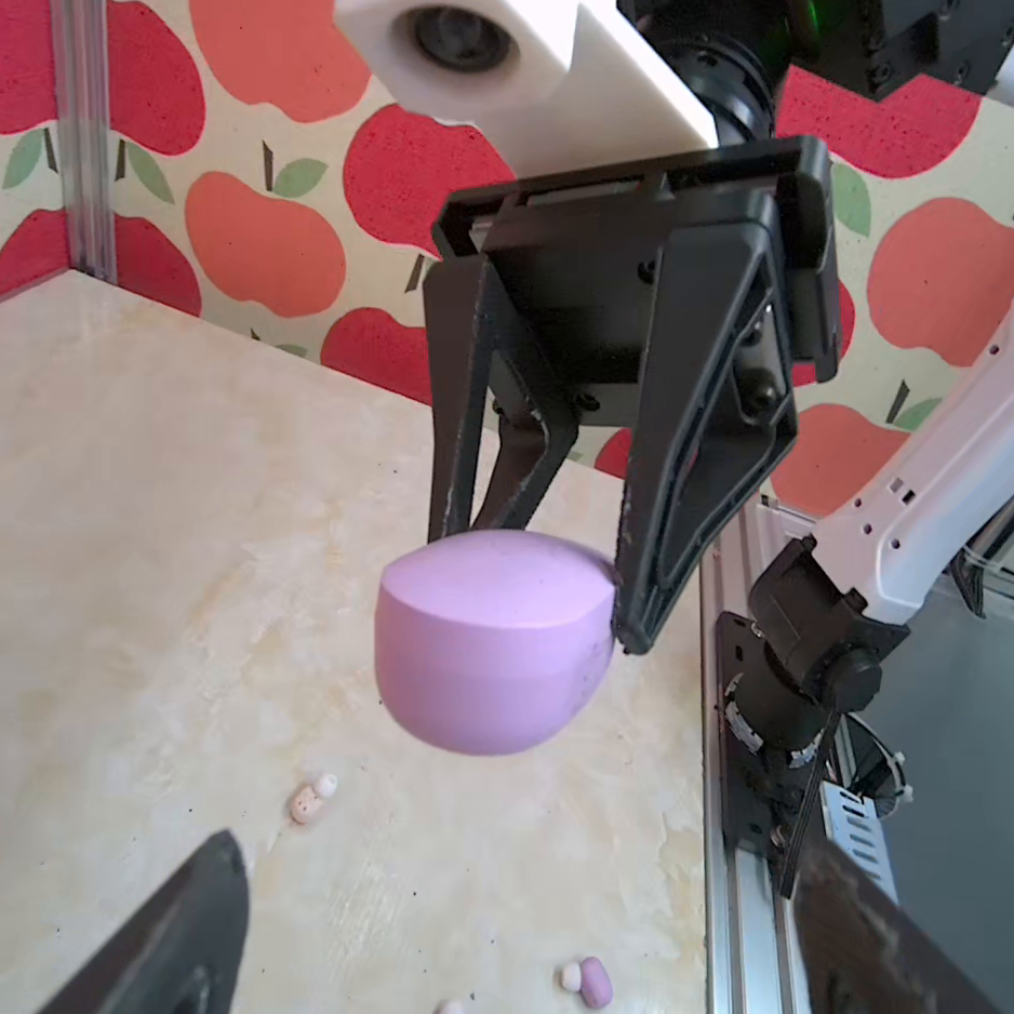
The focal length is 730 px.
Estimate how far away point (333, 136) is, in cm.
72.1
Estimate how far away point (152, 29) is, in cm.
71.2
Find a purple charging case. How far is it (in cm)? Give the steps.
Pixel: (488, 643)
Edges: (374, 643), (614, 643)
Size in pixels = 614 - 374 = 240 px
Actual size ≈ 4.1 cm
Depth = focal length · actual size / size in pixels = 730 · 4.1 / 240 = 12.5 cm
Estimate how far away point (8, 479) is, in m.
0.533
